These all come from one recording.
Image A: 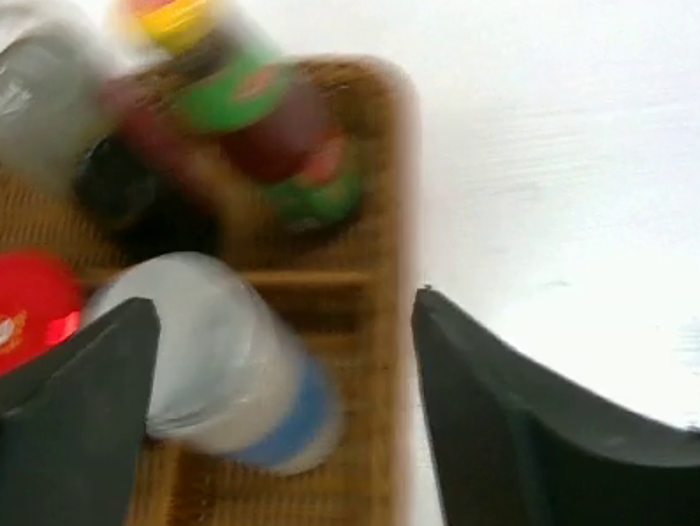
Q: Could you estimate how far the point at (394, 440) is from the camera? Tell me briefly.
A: Around 29.7 cm.
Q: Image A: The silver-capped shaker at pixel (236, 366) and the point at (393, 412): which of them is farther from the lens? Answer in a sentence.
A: It's the point at (393, 412).
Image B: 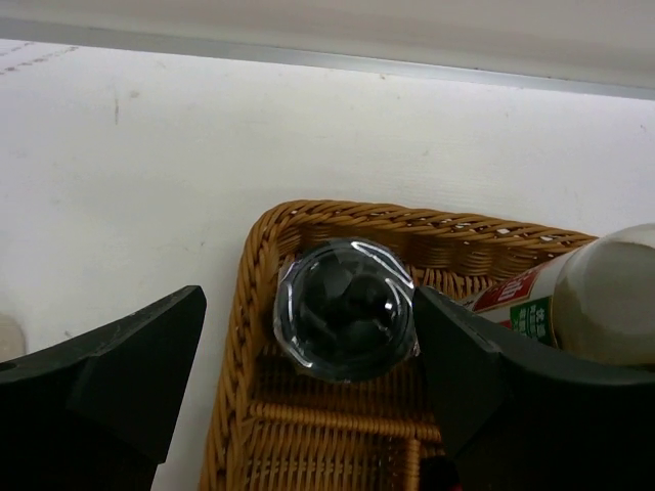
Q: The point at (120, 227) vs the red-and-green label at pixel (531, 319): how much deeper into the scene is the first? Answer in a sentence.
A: The point at (120, 227) sits 14.9 cm further back.
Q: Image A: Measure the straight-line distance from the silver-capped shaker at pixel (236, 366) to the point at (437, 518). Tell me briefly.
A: Close to 16.7 cm.
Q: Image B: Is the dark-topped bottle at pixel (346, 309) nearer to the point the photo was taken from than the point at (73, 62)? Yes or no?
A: yes
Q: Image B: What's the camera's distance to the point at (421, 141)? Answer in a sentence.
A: I'd say 34.0 cm.
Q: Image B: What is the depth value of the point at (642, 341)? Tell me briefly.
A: 11.7 cm or so.
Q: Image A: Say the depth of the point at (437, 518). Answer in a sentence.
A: I'd estimate 34.0 cm.
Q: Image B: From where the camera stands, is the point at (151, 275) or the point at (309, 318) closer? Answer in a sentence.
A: The point at (309, 318) is closer to the camera.
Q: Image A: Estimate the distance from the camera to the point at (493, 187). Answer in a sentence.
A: It's roughly 39.6 cm from the lens.
